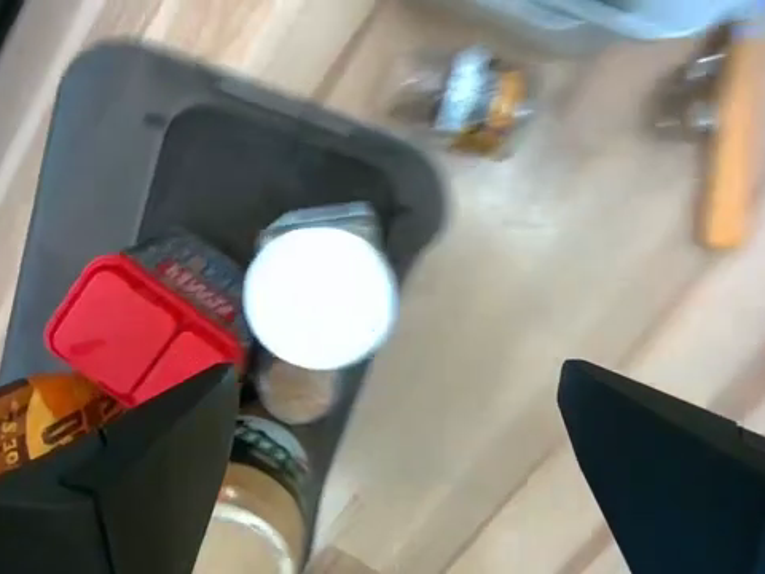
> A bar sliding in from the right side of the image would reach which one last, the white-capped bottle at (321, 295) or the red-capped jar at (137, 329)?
the red-capped jar
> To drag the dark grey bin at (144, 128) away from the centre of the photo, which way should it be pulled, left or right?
left
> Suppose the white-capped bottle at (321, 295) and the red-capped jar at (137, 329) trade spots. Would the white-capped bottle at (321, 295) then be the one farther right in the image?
no
